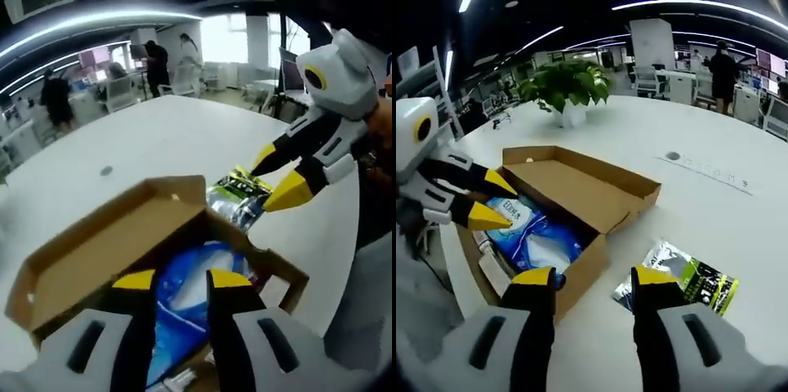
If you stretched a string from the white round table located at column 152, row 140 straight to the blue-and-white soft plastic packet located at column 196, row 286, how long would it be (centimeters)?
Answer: about 48.0 cm
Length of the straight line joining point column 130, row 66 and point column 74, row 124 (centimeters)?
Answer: about 186.6 cm
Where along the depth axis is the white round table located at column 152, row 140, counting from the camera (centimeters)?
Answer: about 53.6 cm
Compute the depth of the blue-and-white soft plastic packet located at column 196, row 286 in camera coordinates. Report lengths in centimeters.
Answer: about 18.3 cm
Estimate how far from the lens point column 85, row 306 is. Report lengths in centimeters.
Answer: about 13.0 cm
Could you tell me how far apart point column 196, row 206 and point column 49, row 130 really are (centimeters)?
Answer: about 307.5 cm
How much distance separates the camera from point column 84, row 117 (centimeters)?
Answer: about 217.8 cm
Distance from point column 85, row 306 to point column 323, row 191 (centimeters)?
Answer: about 50.6 cm
